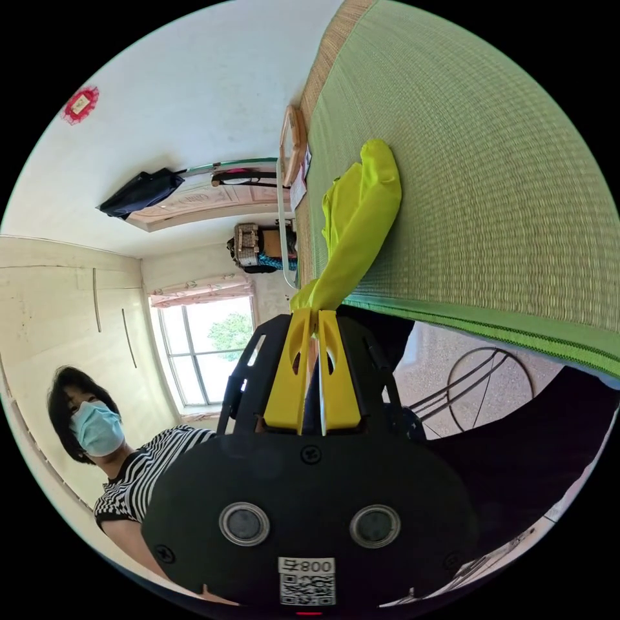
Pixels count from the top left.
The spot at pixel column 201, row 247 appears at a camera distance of 3.14 metres.
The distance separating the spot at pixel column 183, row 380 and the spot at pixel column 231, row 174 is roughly 4.65 metres.
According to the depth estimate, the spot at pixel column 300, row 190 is 0.89 metres from the camera.
